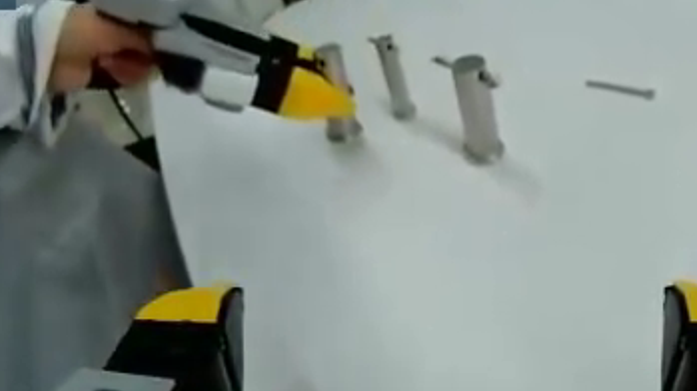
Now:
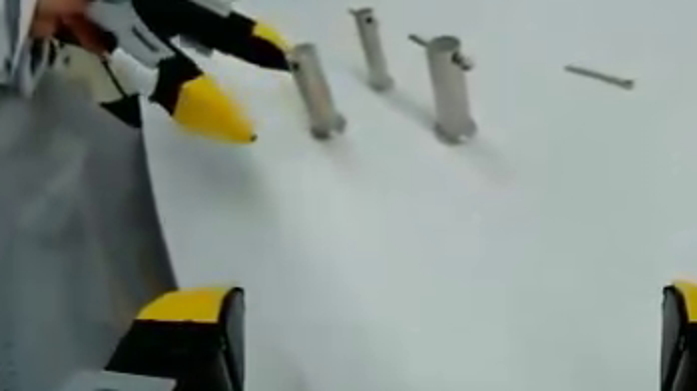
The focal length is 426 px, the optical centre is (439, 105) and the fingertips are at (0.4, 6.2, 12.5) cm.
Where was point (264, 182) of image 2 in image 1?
[290, 209]
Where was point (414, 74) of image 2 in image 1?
[438, 98]
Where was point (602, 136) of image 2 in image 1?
[627, 146]
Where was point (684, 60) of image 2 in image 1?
out of view
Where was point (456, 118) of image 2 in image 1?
[483, 138]
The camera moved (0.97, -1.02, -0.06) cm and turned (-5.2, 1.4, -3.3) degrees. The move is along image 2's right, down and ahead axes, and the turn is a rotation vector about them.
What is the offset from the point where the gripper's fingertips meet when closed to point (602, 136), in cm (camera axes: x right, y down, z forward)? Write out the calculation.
Same point in image 1: (627, 146)
Lens distortion: too large to triangulate
Depth by eye ≈ 24.7 cm
Right of the camera ≈ 10.0 cm
Down from the camera ≈ 1.9 cm
Offset = (right, down, depth) − fingertips = (10.0, 1.9, 24.7) − (0.4, 6.2, 12.5) = (9.6, -4.3, 12.2) cm
Between the fingers? no
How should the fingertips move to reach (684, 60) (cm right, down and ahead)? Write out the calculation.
Same point in image 1: out of view, so can't triangulate
Depth by eye ≈ 29.3 cm
Right of the camera ≈ 19.2 cm
Down from the camera ≈ -3.5 cm
Offset = (right, down, depth) − fingertips = (19.2, -3.5, 29.3) − (0.4, 6.2, 12.5) = (18.8, -9.7, 16.8) cm
Between the fingers? no
